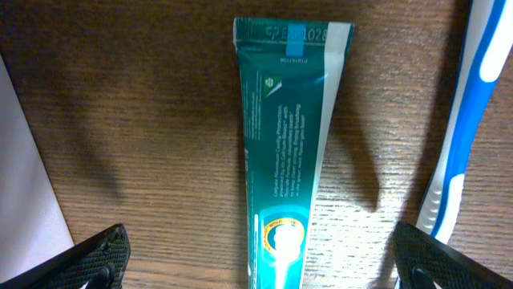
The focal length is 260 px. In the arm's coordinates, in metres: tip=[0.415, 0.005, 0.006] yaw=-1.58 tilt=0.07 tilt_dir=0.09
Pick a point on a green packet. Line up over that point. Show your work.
Green packet: at (291, 50)
Going straight down, the gripper lands at: (253, 239)
Error right in the image ≈ 0.011 m
Error up in the image ≈ 0.065 m
Image right, in the arm's axes = (cos(yaw), sin(yaw)) = (cos(-1.58), sin(-1.58)) = (-0.009, -1.000)
Image up, in the arm's axes = (-sin(yaw), cos(yaw)) = (1.000, -0.009)
Move = error right × image right + error up × image up = 0.011 × (-0.009, -1.000) + 0.065 × (1.000, -0.009) = (0.065, -0.012) m
New position = tip + move = (0.415, 0.005) + (0.065, -0.012) = (0.480, -0.007) m
Distance to move = √(0.065² + (-0.012)²) = 0.066 m
Lined up to begin with (within 0.02 m)? 0.066 ≥ 0.02, so no
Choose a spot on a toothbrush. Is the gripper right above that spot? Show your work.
Toothbrush: at (489, 39)
Going straight down, the gripper lands at: (253, 239)
Error right in the image ≈ 0.066 m
Error up in the image ≈ 0.069 m
Image right, in the arm's axes = (cos(yaw), sin(yaw)) = (cos(-1.58), sin(-1.58)) = (-0.009, -1.000)
Image up, in the arm's axes = (-sin(yaw), cos(yaw)) = (1.000, -0.009)
Move = error right × image right + error up × image up = 0.066 × (-0.009, -1.000) + 0.069 × (1.000, -0.009) = (0.068, -0.067) m
New position = tip + move = (0.415, 0.005) + (0.068, -0.067) = (0.483, -0.062) m
Distance to move = √(0.068² + (-0.067)²) = 0.095 m
Lined up (within 0.02 m)? 0.095 ≥ 0.02, so no
